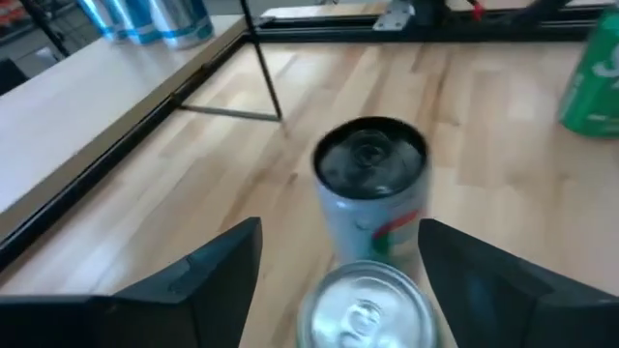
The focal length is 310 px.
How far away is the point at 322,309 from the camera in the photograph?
0.13 meters

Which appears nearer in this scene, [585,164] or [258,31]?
[585,164]

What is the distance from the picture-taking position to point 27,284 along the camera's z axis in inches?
12.97

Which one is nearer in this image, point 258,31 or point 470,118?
point 470,118

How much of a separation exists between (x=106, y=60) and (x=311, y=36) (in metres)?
0.37

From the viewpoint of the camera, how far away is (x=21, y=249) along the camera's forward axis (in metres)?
0.37

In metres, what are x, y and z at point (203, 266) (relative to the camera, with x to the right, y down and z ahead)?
(-0.024, 0.020, 0.069)

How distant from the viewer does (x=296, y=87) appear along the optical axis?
49.8 cm

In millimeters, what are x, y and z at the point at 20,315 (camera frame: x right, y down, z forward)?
(-33, 16, 35)

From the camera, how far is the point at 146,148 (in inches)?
18.20

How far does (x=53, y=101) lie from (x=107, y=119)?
9.4 cm

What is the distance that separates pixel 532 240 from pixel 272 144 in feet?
0.97

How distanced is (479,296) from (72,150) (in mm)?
260

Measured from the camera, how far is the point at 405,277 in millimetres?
140

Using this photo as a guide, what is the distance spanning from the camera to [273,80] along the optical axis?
526mm

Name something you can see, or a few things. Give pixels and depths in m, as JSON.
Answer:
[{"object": "silver-topped can", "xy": [366, 311], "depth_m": 0.129}]

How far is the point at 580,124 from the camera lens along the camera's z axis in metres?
0.31

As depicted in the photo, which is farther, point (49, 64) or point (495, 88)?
point (49, 64)
